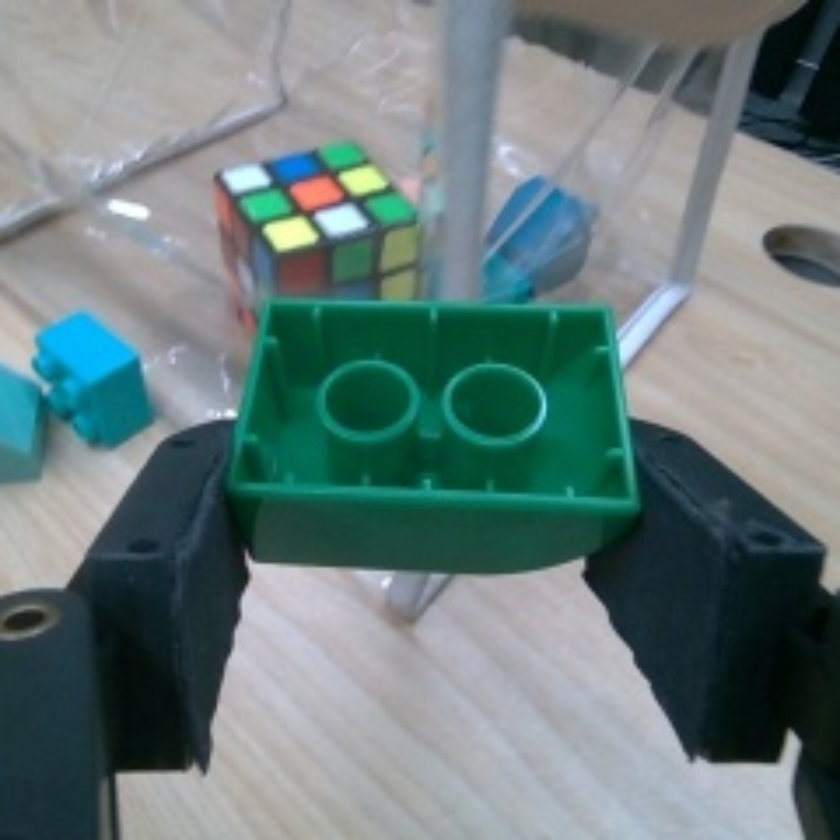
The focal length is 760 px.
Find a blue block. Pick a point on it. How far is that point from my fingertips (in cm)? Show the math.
Where the fingertips would meet: pixel (416, 464), depth ≈ 11.2 cm
Blue block: pixel (85, 362), depth ≈ 23.5 cm
Ahead = object depth - fingertip depth = 23.5 - 11.2 = 12.3 cm
Right of the fingertips ≈ -9.2 cm
Down from the fingertips ≈ -2.4 cm
Straight-line distance = sqrt(ahead^2 + right^2 + down^2) = sqrt(12.3^2 + (-9.2)^2 + (-2.4)^2) = 15.5 cm
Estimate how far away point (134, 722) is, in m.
0.069
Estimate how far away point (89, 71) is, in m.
0.445
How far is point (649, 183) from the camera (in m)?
0.387
